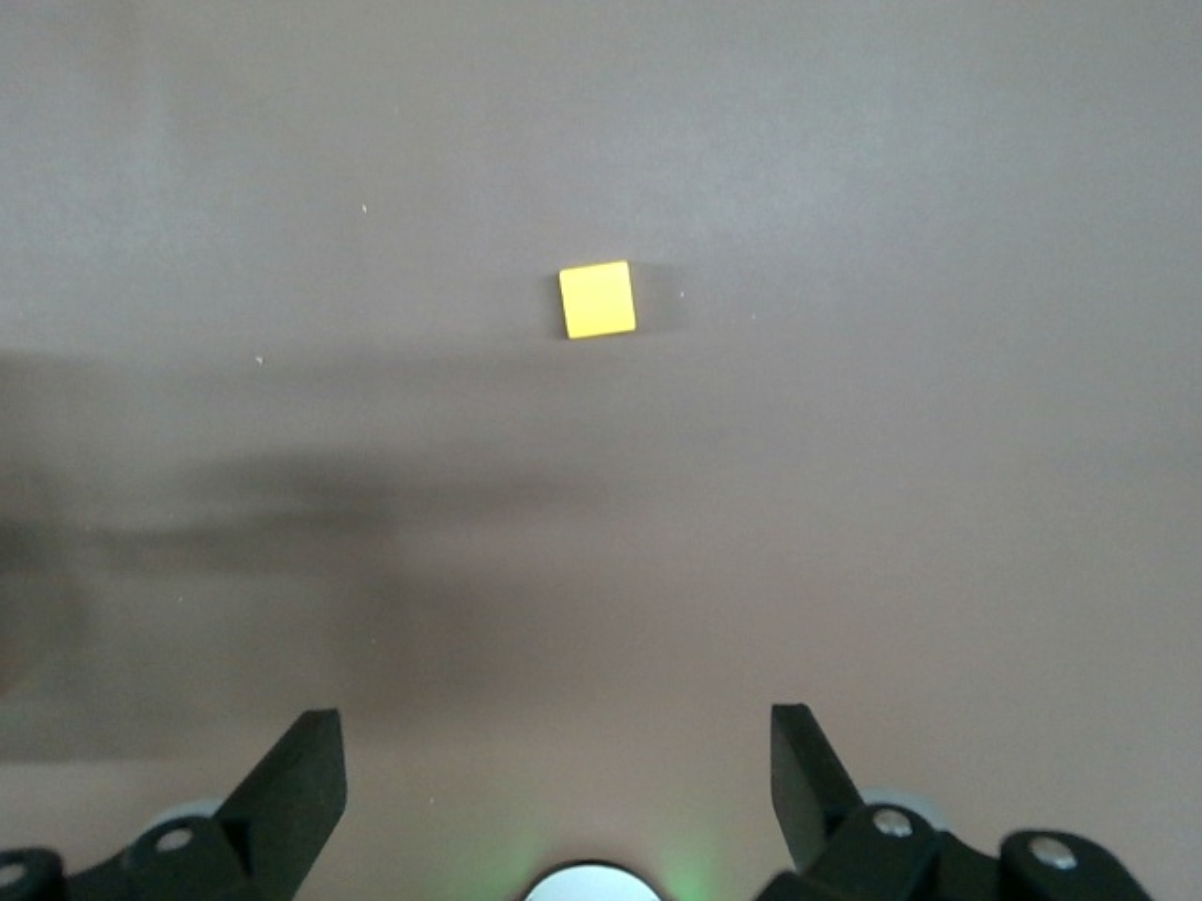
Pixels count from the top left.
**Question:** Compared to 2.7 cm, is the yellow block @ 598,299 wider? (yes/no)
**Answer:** Yes

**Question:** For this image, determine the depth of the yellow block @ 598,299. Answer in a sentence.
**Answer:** The range from the camera to the yellow block @ 598,299 is 0.532 m.

